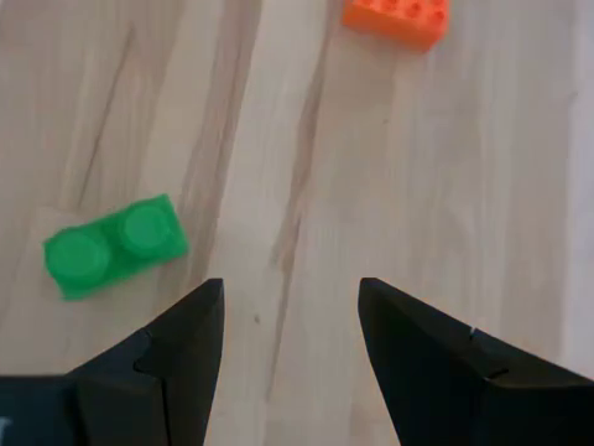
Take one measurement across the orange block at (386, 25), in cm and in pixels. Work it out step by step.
Actual size ~ 6.2 cm
Edge pixels: (345, 25), (447, 25)
Size in the image = 447 - 345 = 102 px
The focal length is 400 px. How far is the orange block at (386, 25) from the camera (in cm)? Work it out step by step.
Distance from the camera = focal length * actual size / size in the image = 400 * 6.2 / 102 = 24.3 cm
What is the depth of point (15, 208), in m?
0.208
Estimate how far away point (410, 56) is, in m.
0.263
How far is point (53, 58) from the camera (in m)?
0.223
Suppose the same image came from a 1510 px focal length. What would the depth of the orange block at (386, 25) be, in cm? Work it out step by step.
Distance from the camera = focal length * actual size / size in the image = 1510 * 6.2 / 102 = 91.8 cm
